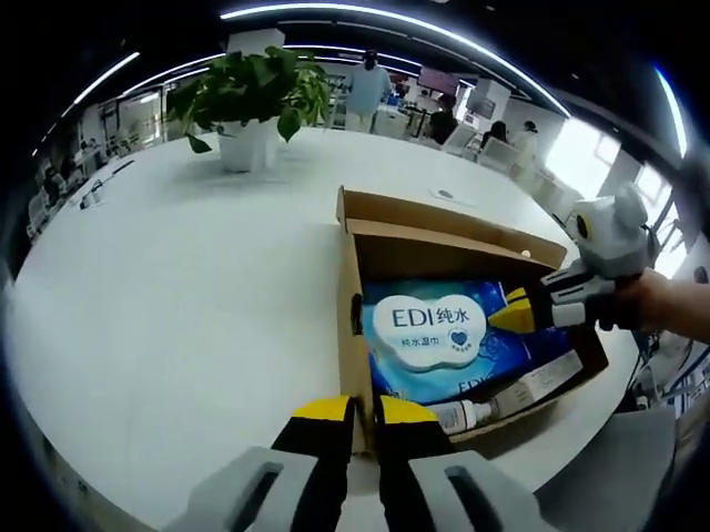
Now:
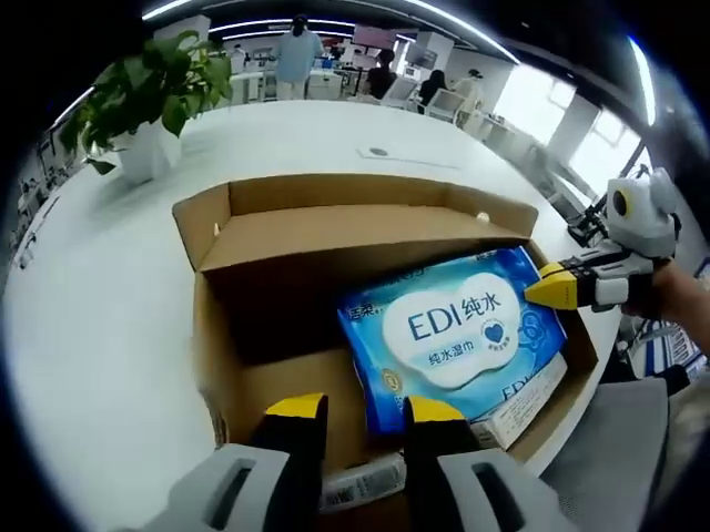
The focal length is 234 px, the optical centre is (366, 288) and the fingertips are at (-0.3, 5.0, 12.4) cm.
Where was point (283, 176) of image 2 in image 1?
[383, 196]
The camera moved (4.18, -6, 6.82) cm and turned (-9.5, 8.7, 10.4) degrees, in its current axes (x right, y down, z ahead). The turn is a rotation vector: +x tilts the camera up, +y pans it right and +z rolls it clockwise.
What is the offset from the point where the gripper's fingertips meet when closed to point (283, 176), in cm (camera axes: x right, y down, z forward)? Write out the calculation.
Same point in image 1: (383, 196)
Lens distortion: too large to triangulate
Estimated depth ≈ 22.1 cm
Right of the camera ≈ -9.0 cm
Down from the camera ≈ -12.2 cm
Offset = (right, down, depth) - fingertips = (-9.0, -12.2, 22.1) - (-0.3, 5.0, 12.4) = (-8.7, -17.2, 9.7) cm
Between the fingers? no
